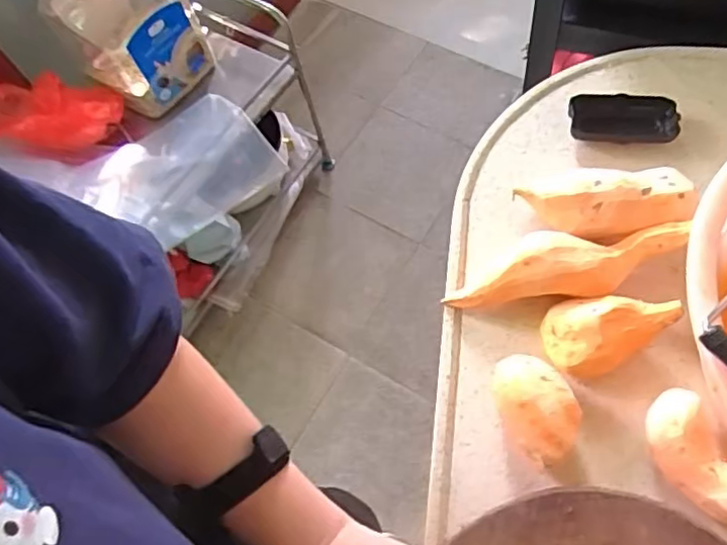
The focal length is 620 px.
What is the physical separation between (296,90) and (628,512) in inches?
48.68

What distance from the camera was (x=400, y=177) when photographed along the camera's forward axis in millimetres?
1541

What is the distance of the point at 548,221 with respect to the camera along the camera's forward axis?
551mm

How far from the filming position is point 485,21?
1665 mm

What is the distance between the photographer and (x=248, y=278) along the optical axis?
1454mm

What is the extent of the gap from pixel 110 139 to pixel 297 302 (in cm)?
50.6

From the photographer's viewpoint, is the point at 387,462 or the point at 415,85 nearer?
the point at 387,462

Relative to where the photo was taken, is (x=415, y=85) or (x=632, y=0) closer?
(x=632, y=0)

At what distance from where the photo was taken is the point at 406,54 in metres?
1.701

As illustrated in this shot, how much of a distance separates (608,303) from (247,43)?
3.283 feet

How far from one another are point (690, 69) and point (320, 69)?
49.29 inches

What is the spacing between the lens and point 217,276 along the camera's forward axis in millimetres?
1429

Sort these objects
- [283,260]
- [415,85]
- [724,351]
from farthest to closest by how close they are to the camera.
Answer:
[415,85] > [283,260] > [724,351]

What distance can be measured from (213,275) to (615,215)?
106.4 cm

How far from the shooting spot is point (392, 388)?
1.350 meters

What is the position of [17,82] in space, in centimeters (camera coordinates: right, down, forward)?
(-59.8, -34.3, 117.3)

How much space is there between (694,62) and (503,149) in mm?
254

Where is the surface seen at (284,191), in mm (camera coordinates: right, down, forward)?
(-172, -193, 1468)

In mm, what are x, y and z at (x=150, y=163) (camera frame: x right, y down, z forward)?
(-368, -201, 1160)

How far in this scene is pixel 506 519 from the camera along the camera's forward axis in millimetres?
454

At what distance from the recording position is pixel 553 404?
46.6 centimetres

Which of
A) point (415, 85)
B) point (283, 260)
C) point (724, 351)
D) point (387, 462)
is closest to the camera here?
point (724, 351)

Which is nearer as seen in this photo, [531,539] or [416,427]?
[531,539]
